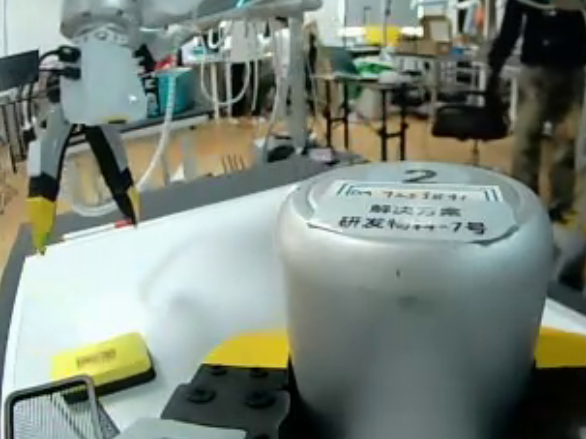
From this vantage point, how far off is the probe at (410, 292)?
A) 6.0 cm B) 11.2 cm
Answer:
A)
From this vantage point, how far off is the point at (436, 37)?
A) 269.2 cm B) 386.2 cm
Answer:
B)
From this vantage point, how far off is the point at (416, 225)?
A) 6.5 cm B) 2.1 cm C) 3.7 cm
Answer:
A)
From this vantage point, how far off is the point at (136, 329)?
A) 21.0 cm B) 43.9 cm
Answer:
B)
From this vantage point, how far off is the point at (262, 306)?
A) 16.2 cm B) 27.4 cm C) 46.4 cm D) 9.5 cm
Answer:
C)
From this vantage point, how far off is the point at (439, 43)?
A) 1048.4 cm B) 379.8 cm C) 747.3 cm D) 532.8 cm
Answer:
B)
